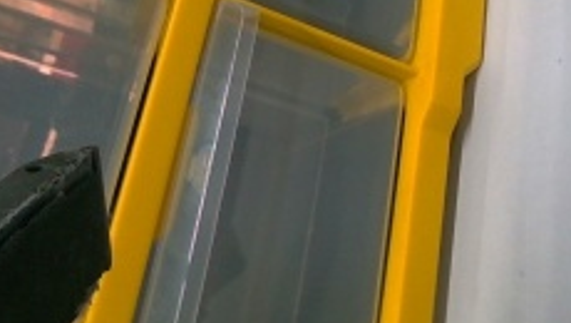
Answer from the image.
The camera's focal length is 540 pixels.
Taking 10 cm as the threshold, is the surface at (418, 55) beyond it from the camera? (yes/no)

yes

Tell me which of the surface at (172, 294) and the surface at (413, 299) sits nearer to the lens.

the surface at (172, 294)

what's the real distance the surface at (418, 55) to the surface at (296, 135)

about 6.4 cm

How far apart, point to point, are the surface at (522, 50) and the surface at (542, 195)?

about 5.7 cm

